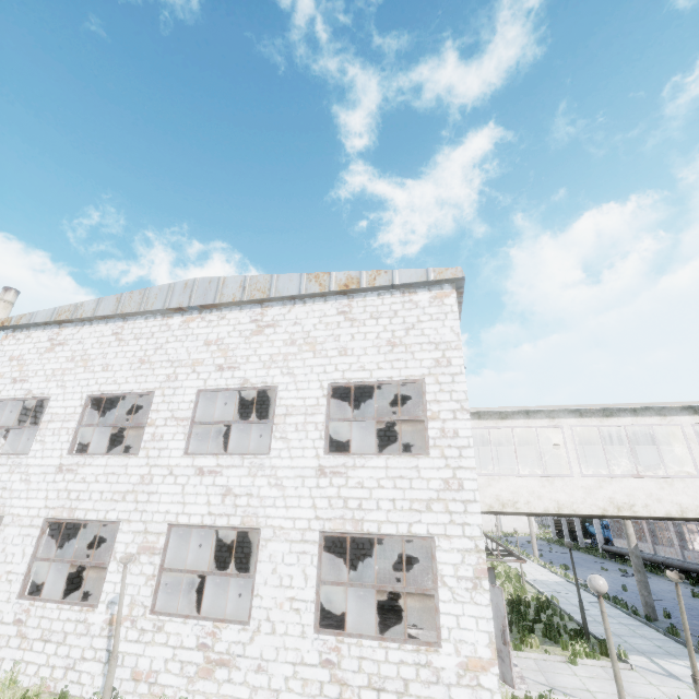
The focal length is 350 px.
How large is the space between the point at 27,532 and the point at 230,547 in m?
9.53

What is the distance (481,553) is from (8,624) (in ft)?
42.9

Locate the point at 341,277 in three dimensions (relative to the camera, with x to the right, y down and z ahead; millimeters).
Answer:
(-274, -2395, 11703)

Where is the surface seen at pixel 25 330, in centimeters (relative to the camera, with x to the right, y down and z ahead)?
(-1364, -80, 1472)

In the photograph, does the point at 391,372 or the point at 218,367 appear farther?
the point at 218,367

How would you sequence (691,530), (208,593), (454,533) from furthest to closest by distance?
(691,530) > (208,593) > (454,533)

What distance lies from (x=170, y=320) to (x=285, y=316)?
4.63 m

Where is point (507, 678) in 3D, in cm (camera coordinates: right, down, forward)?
(411, 858, 910)

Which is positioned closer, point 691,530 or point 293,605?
point 293,605

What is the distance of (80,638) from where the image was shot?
9219 mm

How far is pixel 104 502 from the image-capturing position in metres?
10.7

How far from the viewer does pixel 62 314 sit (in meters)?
14.2

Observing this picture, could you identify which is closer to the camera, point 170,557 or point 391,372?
point 391,372

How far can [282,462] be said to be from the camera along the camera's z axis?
32.5 feet

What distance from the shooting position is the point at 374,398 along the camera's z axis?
19766 millimetres

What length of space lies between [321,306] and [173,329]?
5708mm

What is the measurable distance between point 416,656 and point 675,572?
6457 millimetres

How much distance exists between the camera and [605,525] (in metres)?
46.0

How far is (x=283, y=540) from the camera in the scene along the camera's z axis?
9.07 metres

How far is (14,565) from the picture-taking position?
10492 mm

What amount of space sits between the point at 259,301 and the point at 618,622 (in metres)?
21.5

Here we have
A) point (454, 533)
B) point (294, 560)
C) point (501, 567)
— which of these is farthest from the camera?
point (501, 567)

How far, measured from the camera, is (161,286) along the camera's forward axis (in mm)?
13500
